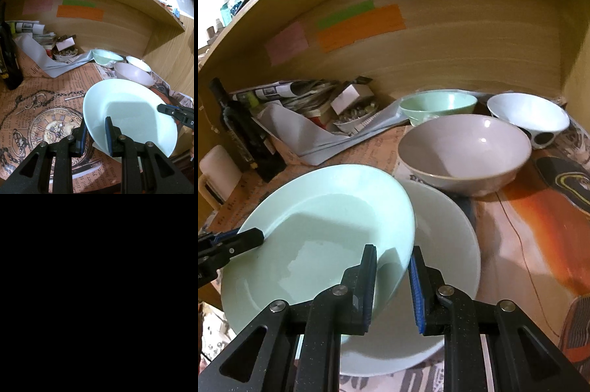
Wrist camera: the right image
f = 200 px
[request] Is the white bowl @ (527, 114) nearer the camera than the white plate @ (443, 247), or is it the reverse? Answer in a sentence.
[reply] It's the white plate.
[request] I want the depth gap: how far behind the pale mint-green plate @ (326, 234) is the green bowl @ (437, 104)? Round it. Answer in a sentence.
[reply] I'd say 22 cm.
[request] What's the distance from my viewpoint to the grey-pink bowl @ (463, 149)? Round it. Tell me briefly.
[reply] About 27 cm from the camera.
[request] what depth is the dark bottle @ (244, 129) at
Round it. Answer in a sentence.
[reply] The camera is 33 cm from the dark bottle @ (244, 129).
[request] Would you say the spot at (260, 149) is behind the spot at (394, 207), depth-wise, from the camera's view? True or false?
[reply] true
